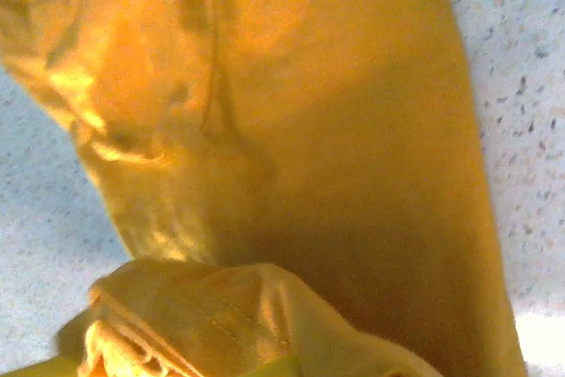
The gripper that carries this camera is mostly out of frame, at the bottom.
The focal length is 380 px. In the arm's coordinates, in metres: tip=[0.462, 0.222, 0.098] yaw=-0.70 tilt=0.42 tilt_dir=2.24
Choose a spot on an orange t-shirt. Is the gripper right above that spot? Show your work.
Orange t-shirt: at (337, 174)
Going straight down, the gripper lands at: (389, 251)
Gap right in the picture ≈ -0.024 m
Gap up in the picture ≈ 0.031 m
Picture right, in the arm's axes = (cos(yaw), sin(yaw)) = (cos(-0.70), sin(-0.70)) = (0.765, -0.644)
Picture up, in the arm's axes = (-sin(yaw), cos(yaw)) = (0.644, 0.765)
Move = gap right × picture right + gap up × picture up = -0.024 × (0.765, -0.644) + 0.031 × (0.644, 0.765) = (0.002, 0.039) m
Target = tip + move = (0.462, 0.222) + (0.002, 0.039) = (0.464, 0.261) m
Distance to move = √(0.002² + 0.039²) = 0.039 m
Lined up (within 0.02 m)? 0.039 ≥ 0.02, so no
